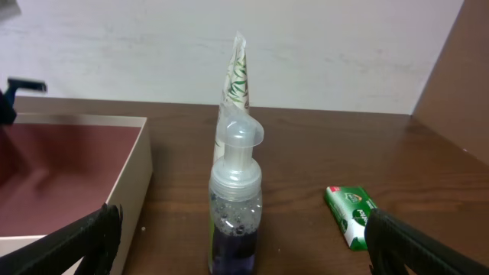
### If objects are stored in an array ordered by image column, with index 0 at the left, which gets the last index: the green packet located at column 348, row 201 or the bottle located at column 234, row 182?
the green packet

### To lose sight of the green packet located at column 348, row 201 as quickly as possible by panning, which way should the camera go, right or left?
left

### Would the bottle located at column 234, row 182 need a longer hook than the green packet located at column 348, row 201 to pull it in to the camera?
no

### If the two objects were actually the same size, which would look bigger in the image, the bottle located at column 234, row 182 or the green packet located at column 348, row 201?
the bottle

